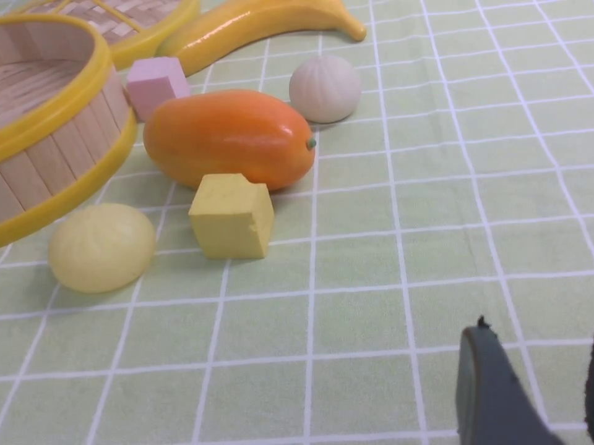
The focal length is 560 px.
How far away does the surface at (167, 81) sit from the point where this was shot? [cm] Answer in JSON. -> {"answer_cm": 40.6}
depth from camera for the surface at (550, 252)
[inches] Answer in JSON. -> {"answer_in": 11.1}
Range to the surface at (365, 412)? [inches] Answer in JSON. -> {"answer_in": 9.3}
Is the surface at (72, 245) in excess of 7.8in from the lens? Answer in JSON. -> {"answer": true}
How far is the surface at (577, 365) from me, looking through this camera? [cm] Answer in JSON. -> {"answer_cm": 23.5}
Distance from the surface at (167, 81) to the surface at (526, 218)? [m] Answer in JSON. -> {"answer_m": 0.260}
